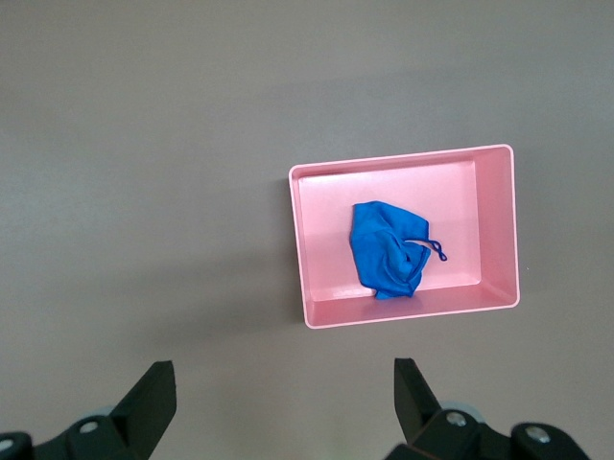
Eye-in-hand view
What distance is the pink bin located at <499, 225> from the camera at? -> 57.2 cm.
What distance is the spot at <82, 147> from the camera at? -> 61.1 cm.
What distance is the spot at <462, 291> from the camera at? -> 61.8 cm.
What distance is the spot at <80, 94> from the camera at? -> 60.2 cm.
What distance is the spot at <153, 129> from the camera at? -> 60.9 cm.
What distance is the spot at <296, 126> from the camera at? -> 61.0 cm.
